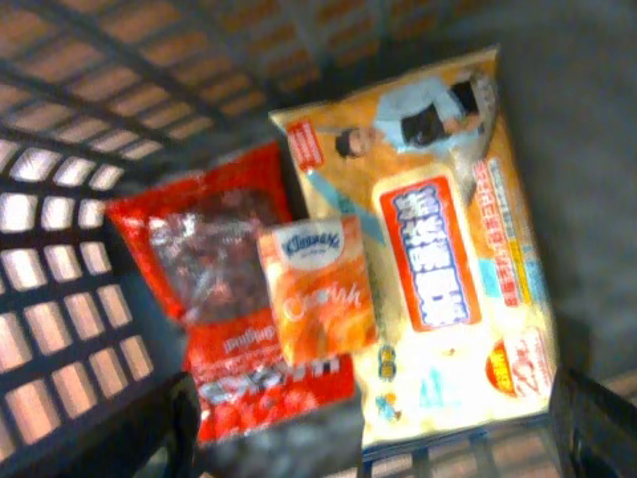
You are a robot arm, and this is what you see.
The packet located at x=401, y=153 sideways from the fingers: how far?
1.4 cm to the right.
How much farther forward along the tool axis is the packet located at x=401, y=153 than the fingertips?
About 17.8 cm.
